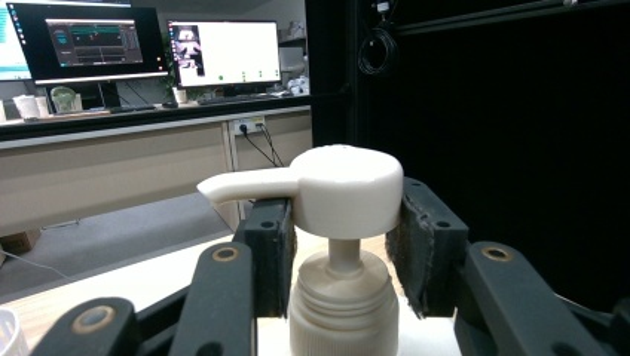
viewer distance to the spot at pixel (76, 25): 150 centimeters
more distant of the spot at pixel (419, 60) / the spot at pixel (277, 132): the spot at pixel (277, 132)
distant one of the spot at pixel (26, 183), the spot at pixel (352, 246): the spot at pixel (26, 183)
